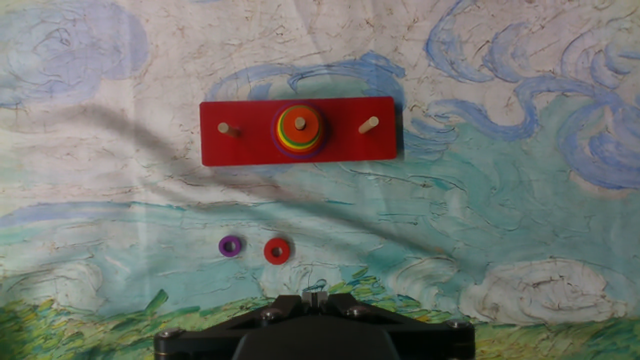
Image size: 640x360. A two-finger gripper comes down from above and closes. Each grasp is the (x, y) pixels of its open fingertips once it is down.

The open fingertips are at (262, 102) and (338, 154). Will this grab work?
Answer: Yes

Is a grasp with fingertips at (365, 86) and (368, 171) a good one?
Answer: No

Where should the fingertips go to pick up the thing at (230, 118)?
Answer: [[296, 84], [301, 174]]

